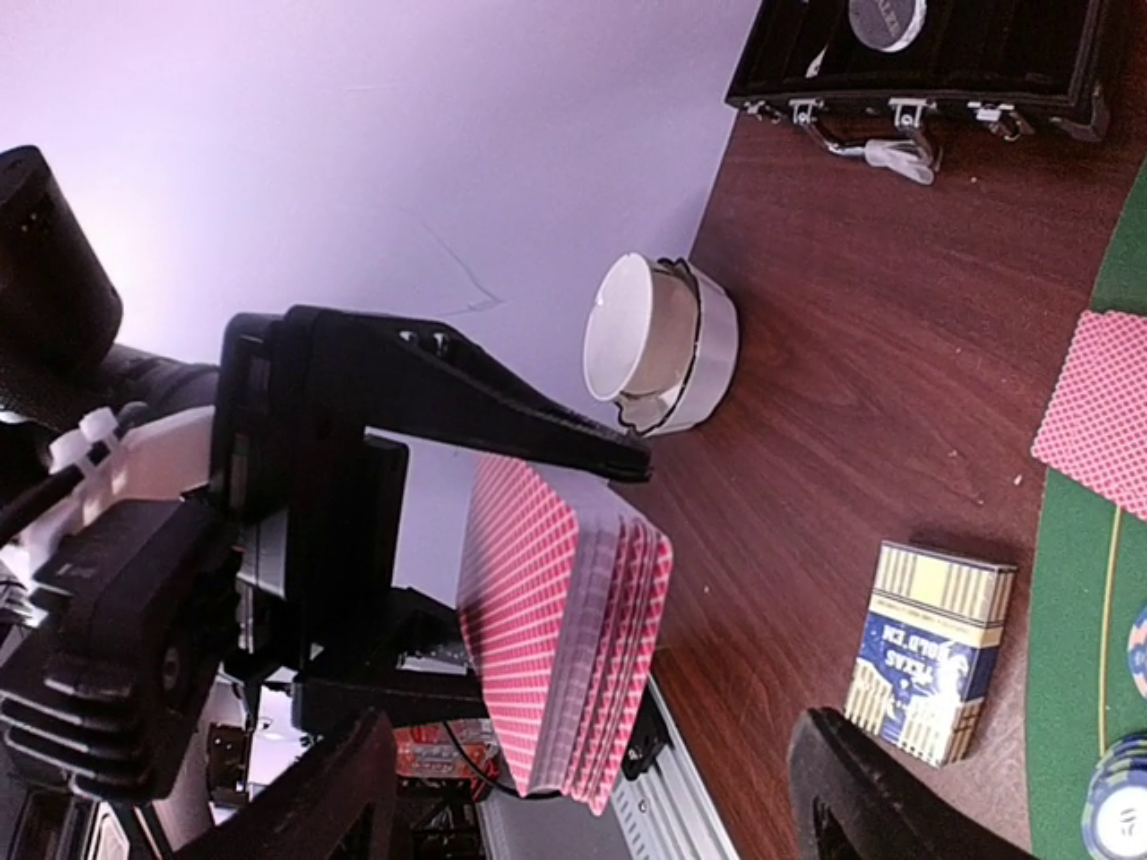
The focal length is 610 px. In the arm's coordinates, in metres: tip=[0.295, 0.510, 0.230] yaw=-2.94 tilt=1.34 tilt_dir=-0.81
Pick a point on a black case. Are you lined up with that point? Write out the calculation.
Black case: pixel (1022, 67)
Spot straight below the gripper: (592, 751)
Gap right in the picture ~ 0.106 m
Gap up in the picture ~ 0.227 m
Picture right, in the arm's axes = (cos(yaw), sin(yaw)) = (cos(-2.94), sin(-2.94)) = (-0.980, -0.200)
Picture up, in the arm's axes = (-sin(yaw), cos(yaw)) = (0.200, -0.980)
Move = gap right * picture right + gap up * picture up = 0.106 * (-0.980, -0.200) + 0.227 * (0.200, -0.980) = (-0.058, -0.244) m
Goal = tip + move = (0.295, 0.510) + (-0.058, -0.244) = (0.237, 0.266) m
Length of the move = sqrt((-0.058)**2 + (-0.244)**2) = 0.251 m
Lined up (within 0.02 m)? 0.251 >= 0.02, so no
